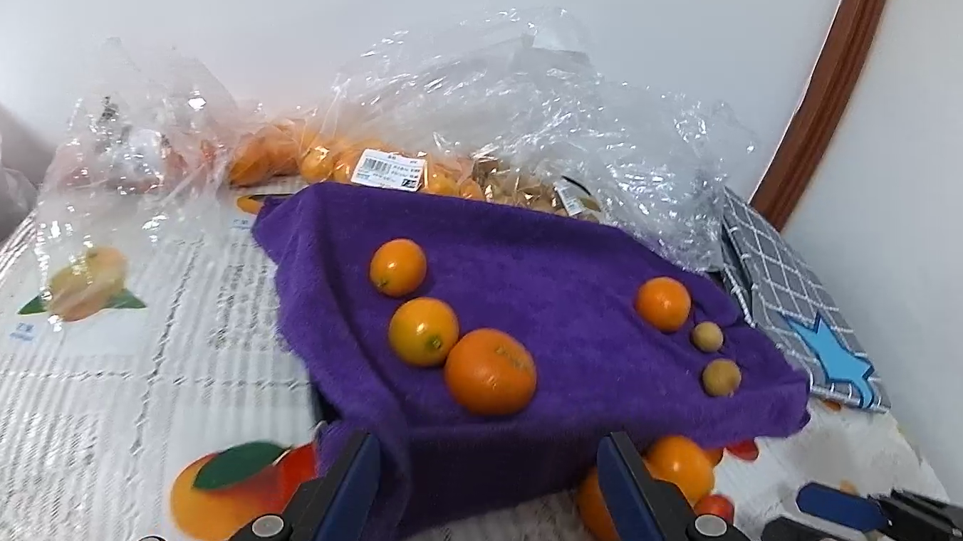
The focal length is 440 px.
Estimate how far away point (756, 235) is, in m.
0.478
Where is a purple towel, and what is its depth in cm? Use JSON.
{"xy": [553, 281], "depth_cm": 32.5}
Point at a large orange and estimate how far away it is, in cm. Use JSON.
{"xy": [489, 371], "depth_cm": 18.6}
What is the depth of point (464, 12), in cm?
36.1
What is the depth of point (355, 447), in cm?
10.1
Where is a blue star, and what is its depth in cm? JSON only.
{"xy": [842, 365], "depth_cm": 36.5}
